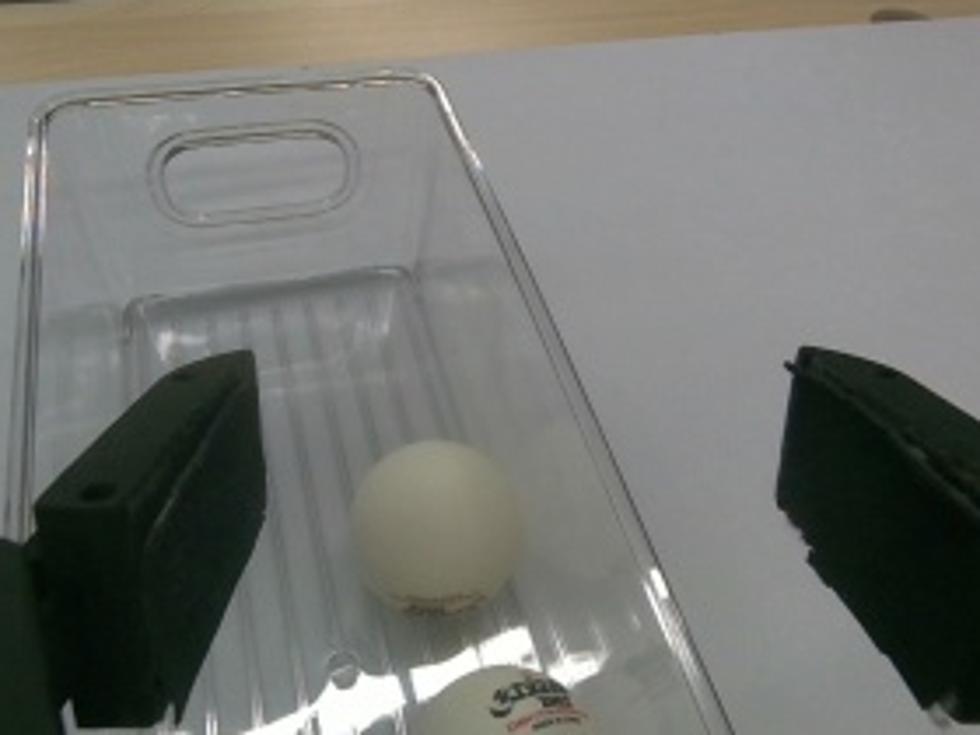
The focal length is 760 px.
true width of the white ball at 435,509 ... 1.5 in.
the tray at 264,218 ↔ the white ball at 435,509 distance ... 4.4 in.
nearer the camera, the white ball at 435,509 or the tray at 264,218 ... The white ball.
